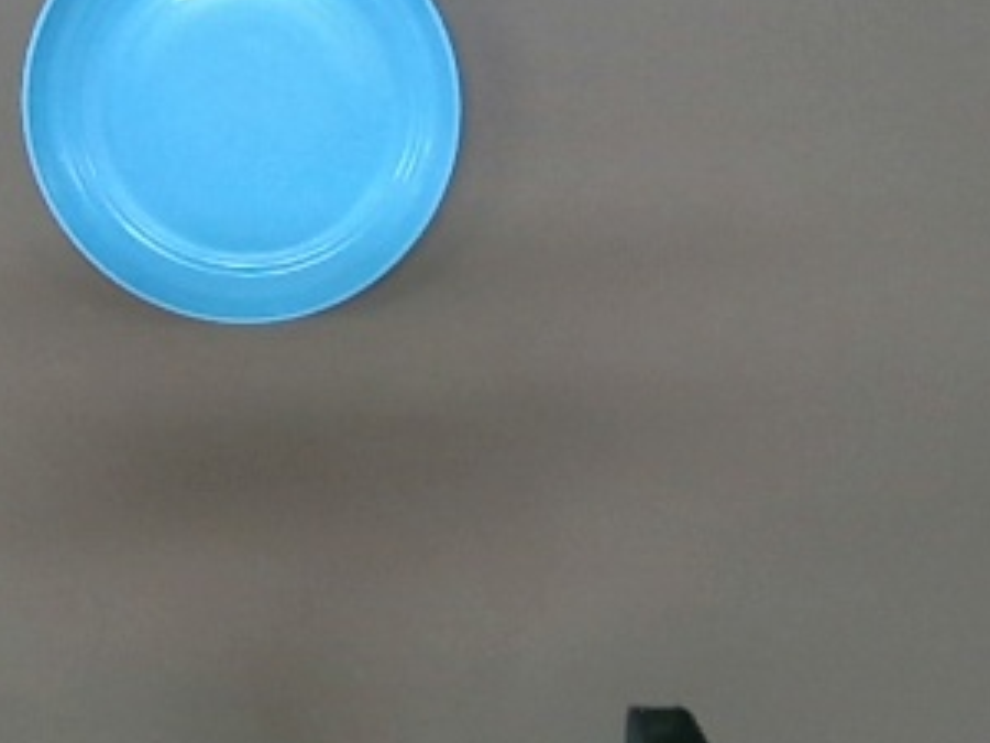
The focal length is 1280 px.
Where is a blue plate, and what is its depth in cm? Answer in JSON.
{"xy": [239, 74], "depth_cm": 59.0}
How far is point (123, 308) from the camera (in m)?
0.623
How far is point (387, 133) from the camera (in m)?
0.594
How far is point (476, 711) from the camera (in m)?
0.674
